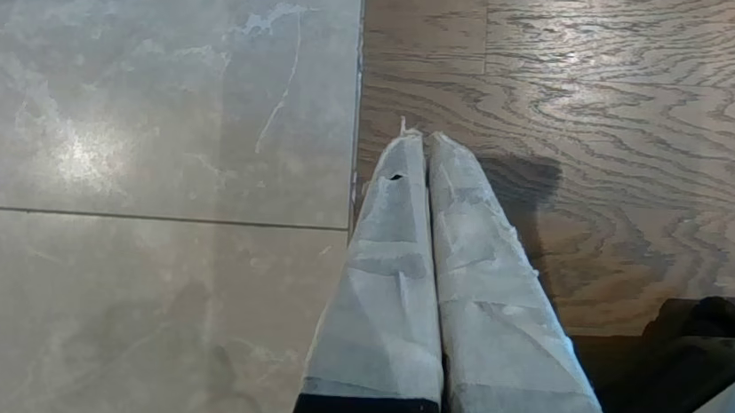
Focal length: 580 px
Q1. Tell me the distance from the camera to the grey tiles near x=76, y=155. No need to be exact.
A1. 0.61 m.

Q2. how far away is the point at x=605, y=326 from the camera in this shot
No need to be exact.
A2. 0.60 m.

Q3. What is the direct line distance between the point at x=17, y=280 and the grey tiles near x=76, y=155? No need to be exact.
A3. 0.15 m.

